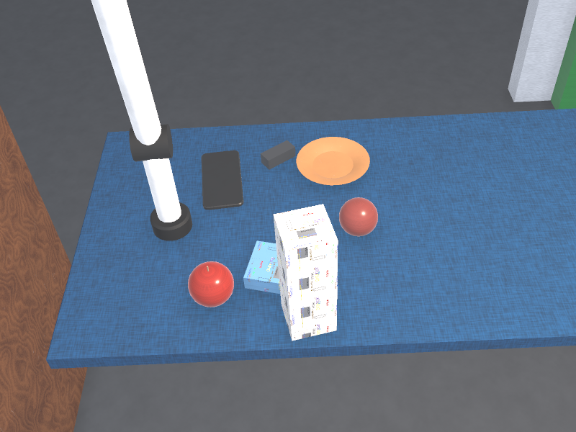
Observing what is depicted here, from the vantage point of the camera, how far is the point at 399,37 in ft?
9.396

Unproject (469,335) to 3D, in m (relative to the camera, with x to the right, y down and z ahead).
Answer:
(0.272, 0.180, 0.977)

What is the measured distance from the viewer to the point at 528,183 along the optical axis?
3.932 feet

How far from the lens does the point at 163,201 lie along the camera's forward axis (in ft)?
3.563

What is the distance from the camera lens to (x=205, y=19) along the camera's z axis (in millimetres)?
3052

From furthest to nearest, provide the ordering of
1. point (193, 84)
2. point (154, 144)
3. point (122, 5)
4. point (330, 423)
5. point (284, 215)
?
point (193, 84)
point (330, 423)
point (154, 144)
point (284, 215)
point (122, 5)

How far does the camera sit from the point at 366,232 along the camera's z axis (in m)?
1.095

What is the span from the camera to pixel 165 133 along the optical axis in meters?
0.997

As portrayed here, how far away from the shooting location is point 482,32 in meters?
2.865

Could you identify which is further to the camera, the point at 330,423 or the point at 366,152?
the point at 330,423

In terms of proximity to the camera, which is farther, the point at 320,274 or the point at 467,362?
the point at 467,362

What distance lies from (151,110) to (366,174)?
1.501ft

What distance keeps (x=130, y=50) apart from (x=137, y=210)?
407 mm

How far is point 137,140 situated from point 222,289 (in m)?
0.261

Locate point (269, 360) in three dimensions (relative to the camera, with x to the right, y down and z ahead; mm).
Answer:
(-50, 391, 1761)

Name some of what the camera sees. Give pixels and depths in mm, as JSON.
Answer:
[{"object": "phone", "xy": [222, 180], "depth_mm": 1230}, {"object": "block", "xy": [278, 155], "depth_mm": 1250}]

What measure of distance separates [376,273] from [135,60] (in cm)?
50.3

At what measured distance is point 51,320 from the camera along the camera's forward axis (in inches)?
60.46
